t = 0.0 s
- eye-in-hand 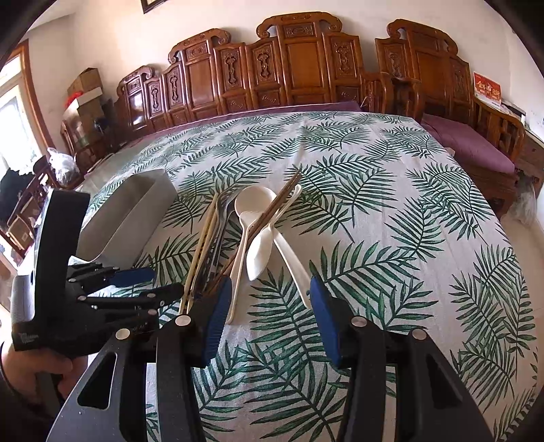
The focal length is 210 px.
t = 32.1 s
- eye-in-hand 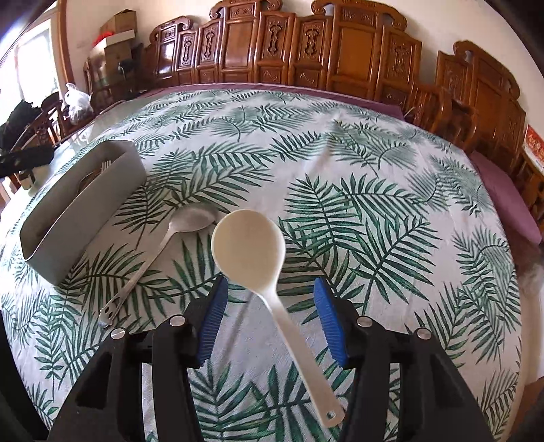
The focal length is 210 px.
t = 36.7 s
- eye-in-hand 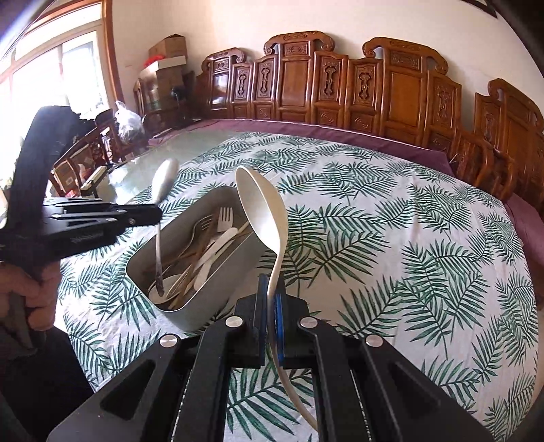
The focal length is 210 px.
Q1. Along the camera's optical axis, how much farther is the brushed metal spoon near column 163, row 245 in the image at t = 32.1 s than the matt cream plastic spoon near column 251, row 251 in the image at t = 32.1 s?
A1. 2.5 centimetres

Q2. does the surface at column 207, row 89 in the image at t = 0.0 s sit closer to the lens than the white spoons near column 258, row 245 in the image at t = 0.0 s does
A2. no

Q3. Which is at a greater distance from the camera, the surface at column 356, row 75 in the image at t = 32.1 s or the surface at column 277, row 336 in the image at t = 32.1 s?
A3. the surface at column 356, row 75 in the image at t = 32.1 s

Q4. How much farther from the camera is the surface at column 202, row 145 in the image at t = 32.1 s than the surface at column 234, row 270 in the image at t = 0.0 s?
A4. 8.8 centimetres

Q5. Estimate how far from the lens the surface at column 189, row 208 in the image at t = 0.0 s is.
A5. 31.3 centimetres

